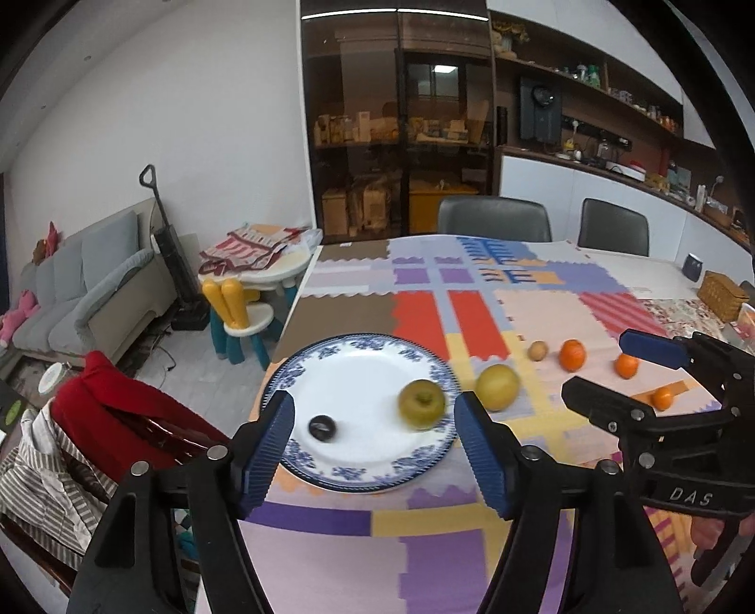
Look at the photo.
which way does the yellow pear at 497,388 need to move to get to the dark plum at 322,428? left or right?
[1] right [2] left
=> 2
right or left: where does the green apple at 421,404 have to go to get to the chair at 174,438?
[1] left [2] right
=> 1
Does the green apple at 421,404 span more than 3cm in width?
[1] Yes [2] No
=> 1
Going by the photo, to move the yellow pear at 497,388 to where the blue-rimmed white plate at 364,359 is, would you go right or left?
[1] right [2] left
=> 2
